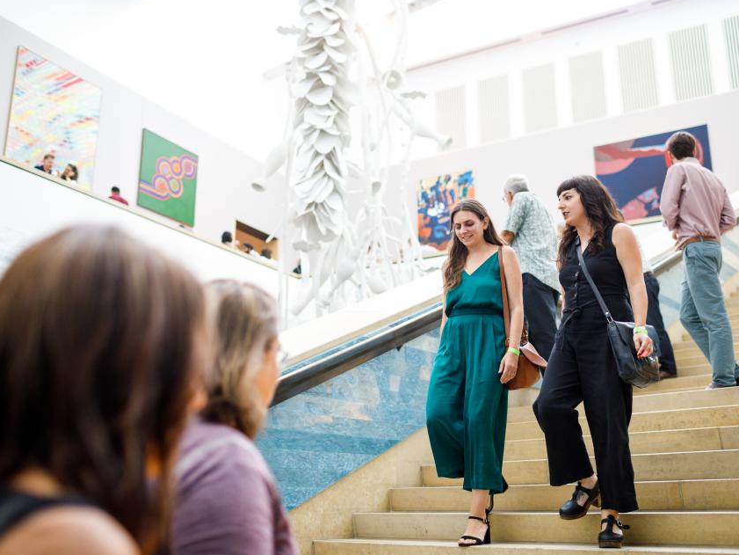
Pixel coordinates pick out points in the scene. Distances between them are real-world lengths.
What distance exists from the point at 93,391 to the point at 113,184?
514 inches

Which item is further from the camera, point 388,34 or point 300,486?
point 388,34

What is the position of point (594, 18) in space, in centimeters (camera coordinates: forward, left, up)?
(1582, -472, 543)

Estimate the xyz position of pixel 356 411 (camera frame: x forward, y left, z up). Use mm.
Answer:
(3725, 65, -658)

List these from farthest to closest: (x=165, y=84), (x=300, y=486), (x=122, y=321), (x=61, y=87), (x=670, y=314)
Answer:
1. (x=165, y=84)
2. (x=61, y=87)
3. (x=670, y=314)
4. (x=300, y=486)
5. (x=122, y=321)

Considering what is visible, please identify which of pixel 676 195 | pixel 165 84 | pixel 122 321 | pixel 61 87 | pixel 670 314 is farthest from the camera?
pixel 165 84

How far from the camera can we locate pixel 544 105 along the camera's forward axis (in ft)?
53.6

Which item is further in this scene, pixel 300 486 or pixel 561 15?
pixel 561 15

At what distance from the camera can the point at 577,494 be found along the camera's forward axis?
2844mm

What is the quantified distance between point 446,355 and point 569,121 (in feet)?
45.2

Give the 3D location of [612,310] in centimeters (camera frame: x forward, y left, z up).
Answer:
(294, -95, -13)

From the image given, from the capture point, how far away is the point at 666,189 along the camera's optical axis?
4.40 meters

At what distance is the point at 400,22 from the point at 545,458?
4661 mm

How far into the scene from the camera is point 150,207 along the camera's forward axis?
13706mm

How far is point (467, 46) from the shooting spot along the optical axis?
17.0 meters

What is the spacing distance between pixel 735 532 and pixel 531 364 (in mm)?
959

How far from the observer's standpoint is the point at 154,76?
46.2 ft

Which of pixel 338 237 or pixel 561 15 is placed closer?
pixel 338 237

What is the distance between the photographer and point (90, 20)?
1293 cm

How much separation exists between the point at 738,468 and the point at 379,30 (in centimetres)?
1438

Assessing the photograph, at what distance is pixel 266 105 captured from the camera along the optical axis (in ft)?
55.7

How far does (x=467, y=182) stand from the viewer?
16.8m

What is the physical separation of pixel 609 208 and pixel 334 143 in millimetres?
3426
